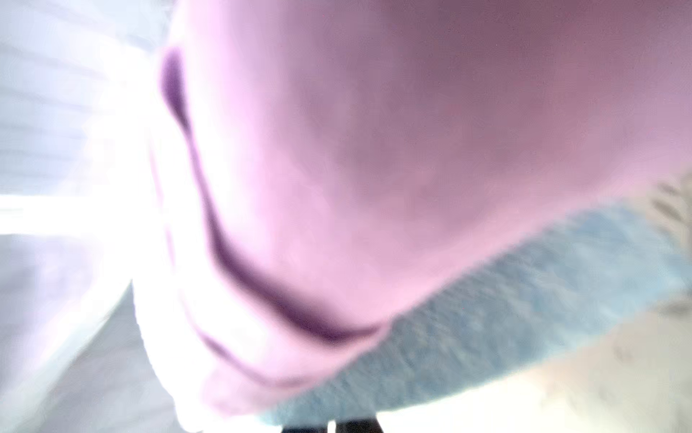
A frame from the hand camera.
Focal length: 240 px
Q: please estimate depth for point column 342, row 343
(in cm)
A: The camera is 8.6 cm from point column 342, row 343.
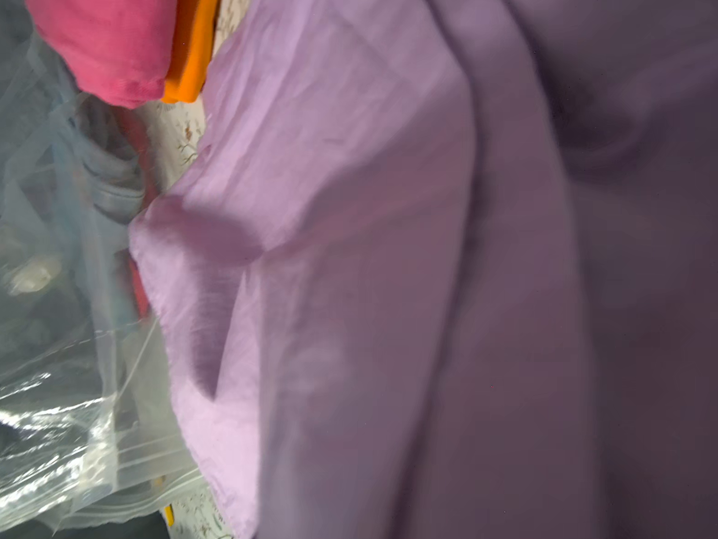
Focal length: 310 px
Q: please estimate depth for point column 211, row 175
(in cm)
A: The camera is 16.9 cm from point column 211, row 175.
